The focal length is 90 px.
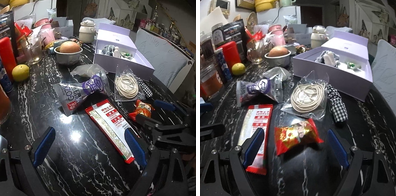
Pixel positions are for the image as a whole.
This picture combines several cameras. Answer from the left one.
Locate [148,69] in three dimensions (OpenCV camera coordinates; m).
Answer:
(0.178, -0.101, 0.281)

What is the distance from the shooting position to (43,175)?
0.088 meters

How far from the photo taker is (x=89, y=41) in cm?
48.9

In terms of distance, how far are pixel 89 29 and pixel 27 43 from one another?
0.358 meters

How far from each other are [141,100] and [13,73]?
1.212 ft

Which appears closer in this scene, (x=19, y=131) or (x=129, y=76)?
(x=19, y=131)

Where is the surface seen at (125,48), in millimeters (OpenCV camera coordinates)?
(149, -262, 426)

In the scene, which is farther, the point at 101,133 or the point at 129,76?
the point at 129,76

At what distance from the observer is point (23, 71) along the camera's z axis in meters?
0.188

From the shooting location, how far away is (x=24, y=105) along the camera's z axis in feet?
0.541

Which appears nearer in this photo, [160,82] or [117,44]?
[160,82]

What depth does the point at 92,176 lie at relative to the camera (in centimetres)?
10.6

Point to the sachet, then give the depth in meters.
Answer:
(109, 128), 0.161 meters

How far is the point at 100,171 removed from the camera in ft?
0.377

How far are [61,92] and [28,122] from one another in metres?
0.095

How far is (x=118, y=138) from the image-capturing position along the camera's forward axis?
150mm

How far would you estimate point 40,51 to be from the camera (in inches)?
11.22

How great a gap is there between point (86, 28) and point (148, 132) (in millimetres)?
563
